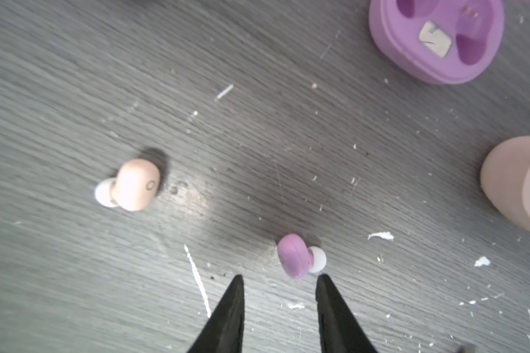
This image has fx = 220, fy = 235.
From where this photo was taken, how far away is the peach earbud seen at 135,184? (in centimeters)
9 cm
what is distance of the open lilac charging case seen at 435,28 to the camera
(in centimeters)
9 cm
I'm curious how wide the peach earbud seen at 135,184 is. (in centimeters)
2 cm
